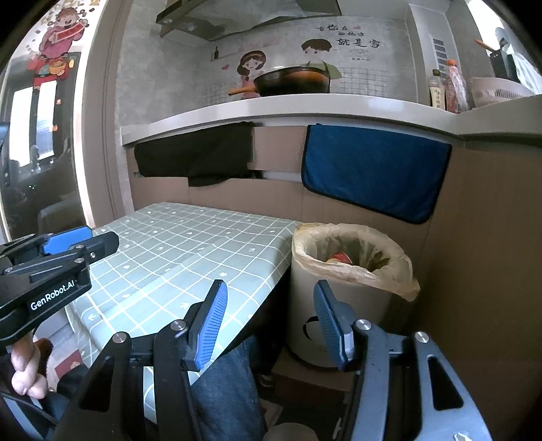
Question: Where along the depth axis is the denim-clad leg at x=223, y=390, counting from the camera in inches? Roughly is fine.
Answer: Approximately 8 inches

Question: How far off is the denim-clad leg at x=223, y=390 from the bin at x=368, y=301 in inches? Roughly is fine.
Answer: Approximately 10 inches

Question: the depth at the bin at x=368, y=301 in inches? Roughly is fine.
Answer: Approximately 12 inches

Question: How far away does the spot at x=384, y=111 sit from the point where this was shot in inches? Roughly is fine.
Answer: Approximately 14 inches

